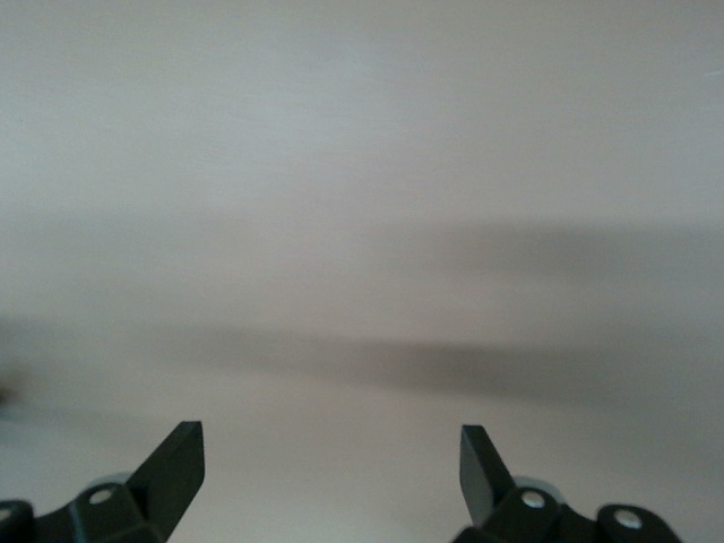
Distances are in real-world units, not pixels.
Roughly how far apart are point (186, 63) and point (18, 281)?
0.219m

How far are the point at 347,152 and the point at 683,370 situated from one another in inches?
9.82

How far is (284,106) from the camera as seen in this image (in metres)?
0.276

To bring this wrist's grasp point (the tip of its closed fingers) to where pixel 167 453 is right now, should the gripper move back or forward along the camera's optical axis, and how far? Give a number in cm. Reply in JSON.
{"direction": "back", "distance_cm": 3.8}

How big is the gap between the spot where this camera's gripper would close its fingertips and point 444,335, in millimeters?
143

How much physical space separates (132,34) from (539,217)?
0.937ft

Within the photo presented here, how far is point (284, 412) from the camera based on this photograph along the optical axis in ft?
1.063

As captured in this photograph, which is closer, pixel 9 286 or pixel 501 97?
pixel 501 97

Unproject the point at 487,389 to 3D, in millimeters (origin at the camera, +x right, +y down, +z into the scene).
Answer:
(82, 78, 293)

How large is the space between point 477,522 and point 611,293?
7.63 inches

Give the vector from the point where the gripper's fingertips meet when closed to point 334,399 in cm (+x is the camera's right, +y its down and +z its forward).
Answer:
(-1.1, 3.1, 15.1)

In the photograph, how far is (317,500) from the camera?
0.335 m

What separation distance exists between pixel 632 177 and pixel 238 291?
0.261 meters

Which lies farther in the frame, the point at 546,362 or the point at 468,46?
the point at 546,362

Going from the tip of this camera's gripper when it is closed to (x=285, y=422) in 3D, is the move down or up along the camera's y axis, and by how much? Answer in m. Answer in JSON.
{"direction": "down", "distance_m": 0.051}

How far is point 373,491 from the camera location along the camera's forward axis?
1.066 ft

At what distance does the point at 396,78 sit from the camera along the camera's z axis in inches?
10.30

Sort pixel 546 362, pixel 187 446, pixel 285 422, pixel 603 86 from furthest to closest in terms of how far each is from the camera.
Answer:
pixel 285 422 > pixel 546 362 > pixel 603 86 > pixel 187 446

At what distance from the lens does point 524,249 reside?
27.0 cm

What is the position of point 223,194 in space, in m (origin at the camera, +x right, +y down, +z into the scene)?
(-0.096, -0.054, 0.296)

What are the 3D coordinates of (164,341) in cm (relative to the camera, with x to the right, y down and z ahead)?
(-15.1, 5.1, 32.9)

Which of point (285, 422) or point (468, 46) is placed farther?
point (285, 422)

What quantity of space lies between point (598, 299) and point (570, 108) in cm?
11.6

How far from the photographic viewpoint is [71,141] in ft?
1.008

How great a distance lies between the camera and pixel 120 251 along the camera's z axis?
1.047 ft

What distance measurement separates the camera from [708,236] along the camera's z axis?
0.251 metres

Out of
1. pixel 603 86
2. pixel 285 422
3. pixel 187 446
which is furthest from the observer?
pixel 285 422
